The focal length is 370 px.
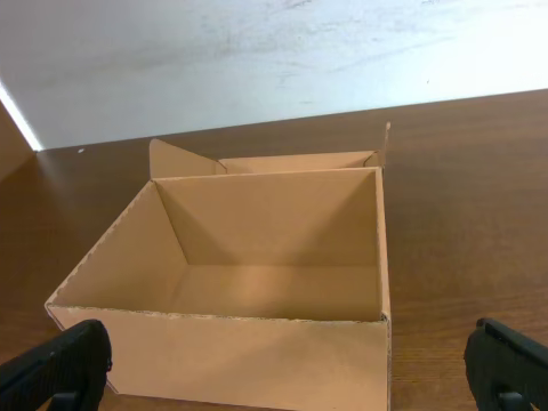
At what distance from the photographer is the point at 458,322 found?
26.4 cm

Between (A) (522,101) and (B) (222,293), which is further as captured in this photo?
(A) (522,101)

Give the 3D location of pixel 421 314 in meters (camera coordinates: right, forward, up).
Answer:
(0.113, 0.276, -0.083)

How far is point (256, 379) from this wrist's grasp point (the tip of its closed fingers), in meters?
0.147

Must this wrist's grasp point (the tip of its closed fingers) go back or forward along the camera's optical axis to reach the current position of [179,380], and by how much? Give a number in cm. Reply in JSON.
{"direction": "forward", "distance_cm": 14.9}

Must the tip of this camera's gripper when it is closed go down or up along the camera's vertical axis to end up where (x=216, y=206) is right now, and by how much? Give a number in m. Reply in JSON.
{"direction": "up", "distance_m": 0.034}

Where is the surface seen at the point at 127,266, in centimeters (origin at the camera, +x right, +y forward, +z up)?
(-11.2, 28.9, -4.7)

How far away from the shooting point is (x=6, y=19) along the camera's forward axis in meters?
0.597

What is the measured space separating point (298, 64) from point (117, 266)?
428 mm

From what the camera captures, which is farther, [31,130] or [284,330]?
[31,130]

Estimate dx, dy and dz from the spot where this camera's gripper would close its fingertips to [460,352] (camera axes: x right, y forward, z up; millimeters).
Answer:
(124, 151, -67)

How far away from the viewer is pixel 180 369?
0.234 metres

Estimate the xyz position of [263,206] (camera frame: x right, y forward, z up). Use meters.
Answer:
(-0.009, 0.315, 0.000)

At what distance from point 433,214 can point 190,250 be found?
0.801 feet

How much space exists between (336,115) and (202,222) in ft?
1.144

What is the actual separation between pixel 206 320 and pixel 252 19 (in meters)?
0.485

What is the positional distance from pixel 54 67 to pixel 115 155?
175 mm

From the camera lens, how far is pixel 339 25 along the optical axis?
1.757 ft

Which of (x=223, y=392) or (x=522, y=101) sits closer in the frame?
(x=223, y=392)

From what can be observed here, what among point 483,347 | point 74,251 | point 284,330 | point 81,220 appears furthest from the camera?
point 81,220

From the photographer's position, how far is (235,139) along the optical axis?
60.1 cm

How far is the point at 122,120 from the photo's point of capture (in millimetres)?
676

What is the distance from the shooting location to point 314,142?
0.540m

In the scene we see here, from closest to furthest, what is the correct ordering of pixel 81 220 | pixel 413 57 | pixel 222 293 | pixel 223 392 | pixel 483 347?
pixel 483 347 < pixel 223 392 < pixel 222 293 < pixel 81 220 < pixel 413 57

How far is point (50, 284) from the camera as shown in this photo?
39.7 cm

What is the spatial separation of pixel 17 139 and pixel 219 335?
688 millimetres

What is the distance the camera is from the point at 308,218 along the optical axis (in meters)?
0.311
